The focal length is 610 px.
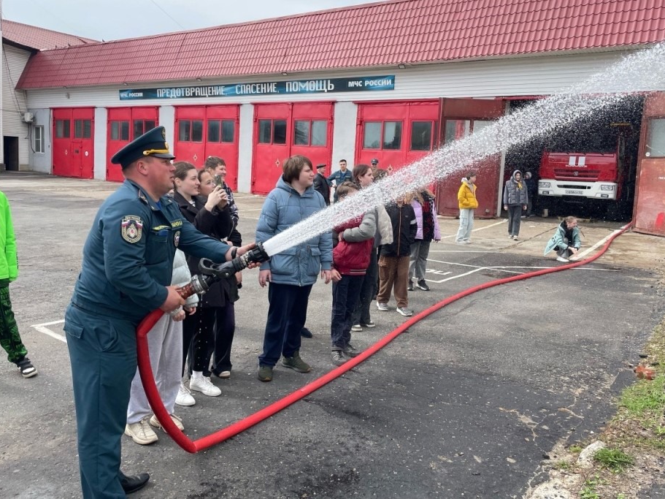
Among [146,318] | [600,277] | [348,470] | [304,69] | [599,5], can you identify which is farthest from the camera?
[304,69]

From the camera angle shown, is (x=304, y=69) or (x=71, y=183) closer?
(x=304, y=69)

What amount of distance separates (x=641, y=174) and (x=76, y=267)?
542 inches

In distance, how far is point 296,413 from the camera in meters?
4.75

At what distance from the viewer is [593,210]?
68.9 ft

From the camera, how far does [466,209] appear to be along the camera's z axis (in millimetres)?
14201

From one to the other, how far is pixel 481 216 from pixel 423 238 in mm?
10691

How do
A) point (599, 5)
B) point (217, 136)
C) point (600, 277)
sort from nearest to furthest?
point (600, 277) → point (599, 5) → point (217, 136)

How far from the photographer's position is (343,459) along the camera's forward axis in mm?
4044

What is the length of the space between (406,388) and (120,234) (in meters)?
3.14

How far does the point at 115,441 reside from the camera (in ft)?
10.7

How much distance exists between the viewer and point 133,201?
320cm

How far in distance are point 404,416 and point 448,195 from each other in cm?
1475

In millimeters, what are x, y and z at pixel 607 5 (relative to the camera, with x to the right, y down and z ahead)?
(7137, -6324, 15812)

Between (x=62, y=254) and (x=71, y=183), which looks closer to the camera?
(x=62, y=254)

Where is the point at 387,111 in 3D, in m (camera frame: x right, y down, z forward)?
(1.91, -4.76, 20.92)

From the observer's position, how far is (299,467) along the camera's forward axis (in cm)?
392

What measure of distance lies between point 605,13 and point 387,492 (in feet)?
51.9

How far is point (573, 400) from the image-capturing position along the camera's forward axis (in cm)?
514

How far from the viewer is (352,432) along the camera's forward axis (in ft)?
14.6

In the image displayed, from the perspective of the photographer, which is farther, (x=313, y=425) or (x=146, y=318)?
(x=313, y=425)

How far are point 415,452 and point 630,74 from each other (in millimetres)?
15544

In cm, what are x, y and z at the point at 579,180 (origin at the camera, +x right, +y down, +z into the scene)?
(770, -214, 1895)
